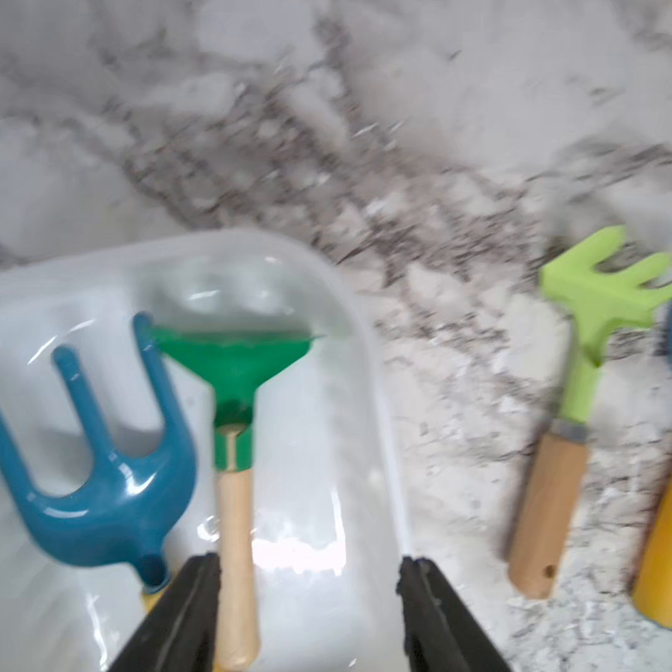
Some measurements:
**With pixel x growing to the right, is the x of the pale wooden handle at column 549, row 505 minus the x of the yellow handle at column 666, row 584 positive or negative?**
Negative.

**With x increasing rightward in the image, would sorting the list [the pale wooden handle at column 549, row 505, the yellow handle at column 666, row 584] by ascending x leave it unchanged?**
Yes.

